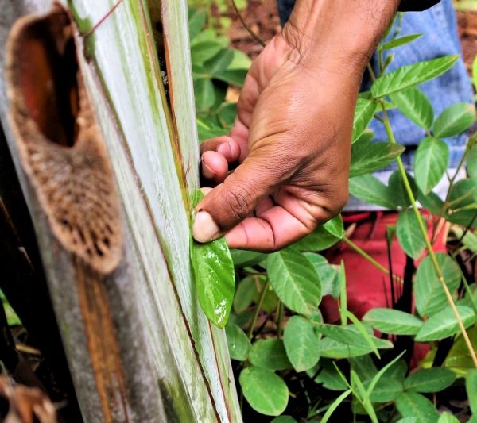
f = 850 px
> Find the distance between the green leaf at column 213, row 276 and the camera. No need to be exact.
579 mm
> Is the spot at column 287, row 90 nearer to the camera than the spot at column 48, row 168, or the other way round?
The spot at column 48, row 168
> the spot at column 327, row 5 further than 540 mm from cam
Yep
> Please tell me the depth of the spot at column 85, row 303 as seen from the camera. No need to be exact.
414 mm
